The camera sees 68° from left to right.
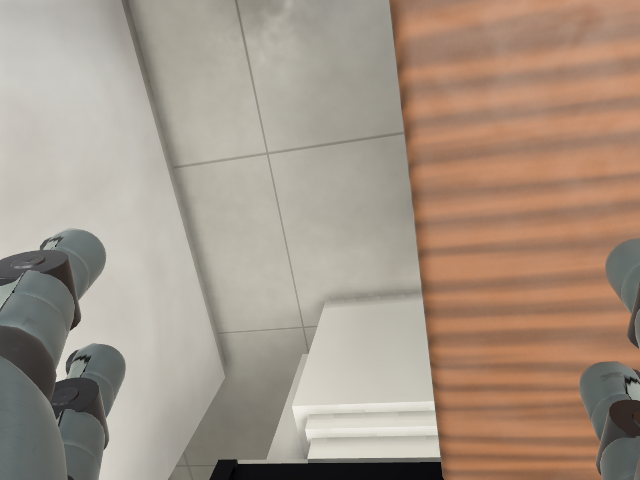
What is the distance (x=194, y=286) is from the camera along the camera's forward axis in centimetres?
127.6

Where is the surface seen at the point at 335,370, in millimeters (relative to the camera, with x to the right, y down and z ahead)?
(32, 272, 995)

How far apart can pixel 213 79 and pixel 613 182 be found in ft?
3.365

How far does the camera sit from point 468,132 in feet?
1.010

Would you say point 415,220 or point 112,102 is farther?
point 112,102

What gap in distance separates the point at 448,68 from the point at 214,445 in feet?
5.099

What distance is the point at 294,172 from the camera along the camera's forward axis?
1206 mm

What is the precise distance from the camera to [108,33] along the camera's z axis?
101.9 cm

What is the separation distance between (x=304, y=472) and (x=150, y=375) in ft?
1.396

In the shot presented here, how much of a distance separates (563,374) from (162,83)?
111.6 cm

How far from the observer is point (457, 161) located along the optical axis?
0.315 metres

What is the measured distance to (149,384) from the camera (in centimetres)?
102.9

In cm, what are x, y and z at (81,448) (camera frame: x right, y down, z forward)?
(-5.3, 4.7, 10.6)

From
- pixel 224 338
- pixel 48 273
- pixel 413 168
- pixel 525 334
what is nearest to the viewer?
pixel 48 273

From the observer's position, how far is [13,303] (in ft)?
0.287

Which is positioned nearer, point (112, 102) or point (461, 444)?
point (461, 444)

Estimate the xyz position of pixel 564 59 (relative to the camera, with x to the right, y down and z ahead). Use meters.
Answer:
(0.146, -0.108, 0.285)

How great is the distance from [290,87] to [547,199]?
0.914 m

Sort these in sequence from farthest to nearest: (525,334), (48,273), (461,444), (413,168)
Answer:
(461,444) > (525,334) > (413,168) > (48,273)

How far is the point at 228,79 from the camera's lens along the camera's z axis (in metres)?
1.152

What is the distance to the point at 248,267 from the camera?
1321 millimetres

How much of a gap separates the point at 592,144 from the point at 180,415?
1.090m

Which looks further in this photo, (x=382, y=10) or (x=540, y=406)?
(x=382, y=10)
